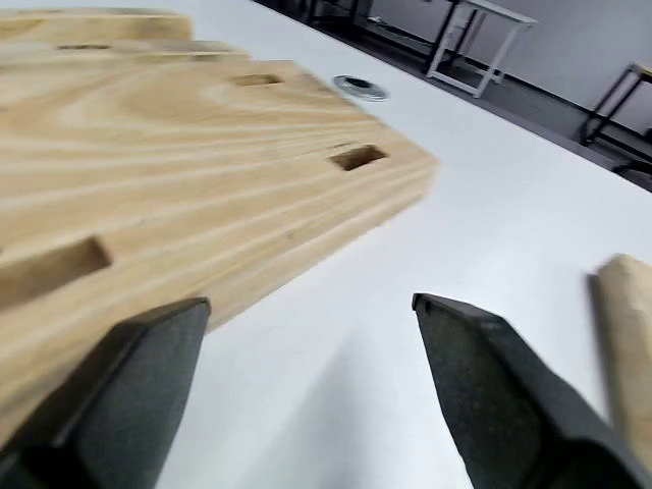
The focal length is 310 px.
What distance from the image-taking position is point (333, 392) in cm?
11.2

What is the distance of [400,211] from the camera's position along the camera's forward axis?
19.6cm

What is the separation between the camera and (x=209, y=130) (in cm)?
15.0

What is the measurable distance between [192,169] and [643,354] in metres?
0.208

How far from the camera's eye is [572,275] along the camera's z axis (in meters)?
0.188

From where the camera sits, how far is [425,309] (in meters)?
0.095

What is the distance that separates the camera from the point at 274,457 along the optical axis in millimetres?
96

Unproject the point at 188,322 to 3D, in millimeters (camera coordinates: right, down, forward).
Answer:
(-37, 15, 84)

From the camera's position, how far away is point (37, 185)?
0.330 ft

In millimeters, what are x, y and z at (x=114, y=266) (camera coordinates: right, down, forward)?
(-62, 0, 92)

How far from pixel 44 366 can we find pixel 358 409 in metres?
0.091

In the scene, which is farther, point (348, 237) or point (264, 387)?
point (348, 237)

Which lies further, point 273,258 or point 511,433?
point 273,258

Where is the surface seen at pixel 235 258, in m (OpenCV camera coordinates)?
(-0.031, -0.003, 0.110)

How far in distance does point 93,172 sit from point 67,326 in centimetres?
6.1

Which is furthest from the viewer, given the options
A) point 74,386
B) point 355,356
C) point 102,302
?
point 355,356

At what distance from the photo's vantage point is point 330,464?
0.097 metres

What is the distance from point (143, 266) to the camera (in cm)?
9.5

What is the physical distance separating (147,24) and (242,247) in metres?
0.229

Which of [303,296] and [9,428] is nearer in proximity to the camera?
[9,428]

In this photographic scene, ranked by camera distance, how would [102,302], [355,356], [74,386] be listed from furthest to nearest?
[355,356] > [102,302] > [74,386]

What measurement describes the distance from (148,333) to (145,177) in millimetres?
76

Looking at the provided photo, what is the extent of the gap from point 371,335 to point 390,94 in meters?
0.300
